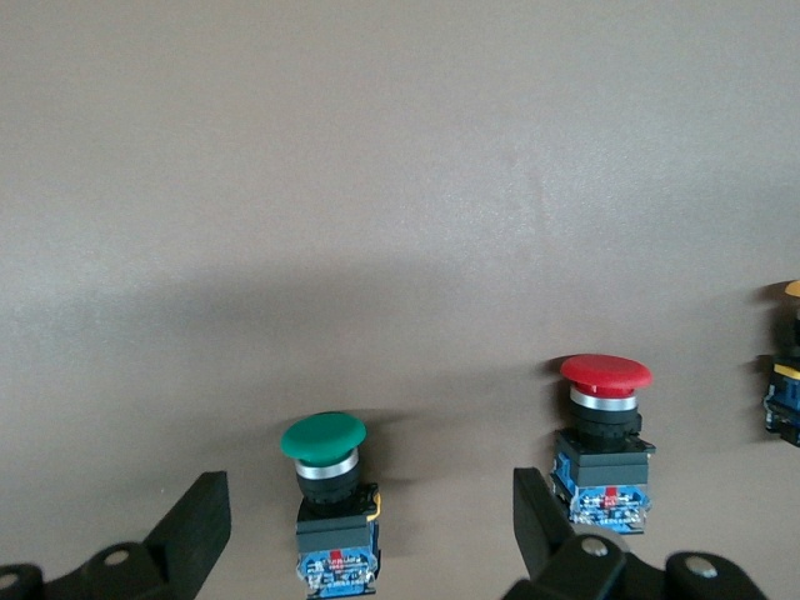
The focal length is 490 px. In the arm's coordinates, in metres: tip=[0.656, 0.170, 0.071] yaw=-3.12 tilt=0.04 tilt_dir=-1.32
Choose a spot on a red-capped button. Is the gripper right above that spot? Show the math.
Red-capped button: pixel (601, 375)
Spot straight below the gripper: (380, 411)
Error right in the picture ≈ 0.098 m
Error up in the picture ≈ 0.023 m
Picture right, in the arm's axes = (cos(yaw), sin(yaw)) = (cos(-3.12), sin(-3.12)) = (-1.000, -0.022)
Picture up, in the arm's axes = (-sin(yaw), cos(yaw)) = (0.022, -1.000)
Move = error right * picture right + error up * picture up = 0.098 * (-1.000, -0.022) + 0.023 * (0.022, -1.000) = (-0.097, -0.025) m
New position = tip + move = (0.656, 0.170) + (-0.097, -0.025) = (0.559, 0.145) m
Length of the move = sqrt((-0.097)^2 + (-0.025)^2) = 0.100 m
Lined up (within 0.02 m)? 0.100 >= 0.02, so no
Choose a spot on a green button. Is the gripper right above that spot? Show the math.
Green button: pixel (320, 440)
Spot straight below the gripper: (380, 411)
Error right in the picture ≈ -0.025 m
Error up in the picture ≈ -0.005 m
Picture right, in the arm's axes = (cos(yaw), sin(yaw)) = (cos(-3.12), sin(-3.12)) = (-1.000, -0.022)
Picture up, in the arm's axes = (-sin(yaw), cos(yaw)) = (0.022, -1.000)
Move = error right * picture right + error up * picture up = -0.025 * (-1.000, -0.022) + (-0.005) * (0.022, -1.000) = (0.025, 0.006) m
New position = tip + move = (0.656, 0.170) + (0.025, 0.006) = (0.681, 0.176) m
Length of the move = sqrt(0.025^2 + 0.006^2) = 0.026 m
Lined up (within 0.02 m)? 0.026 >= 0.02, so no
